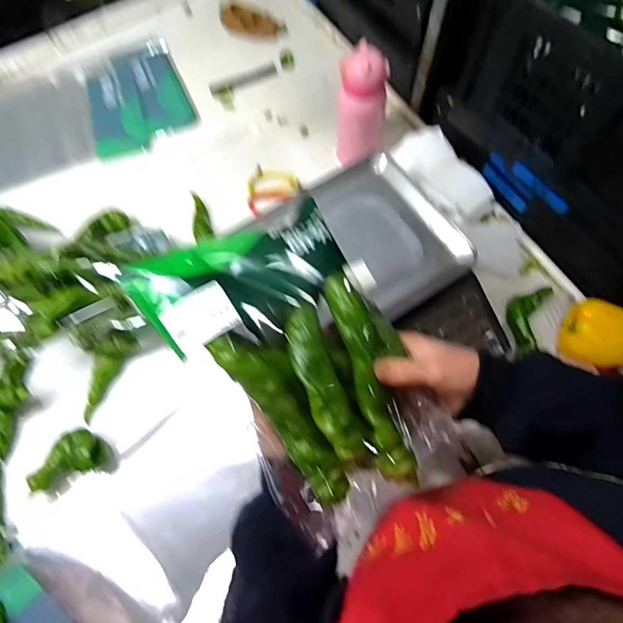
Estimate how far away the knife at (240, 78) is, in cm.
88.5
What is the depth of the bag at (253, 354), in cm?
39.8
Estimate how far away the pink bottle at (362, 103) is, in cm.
72.3
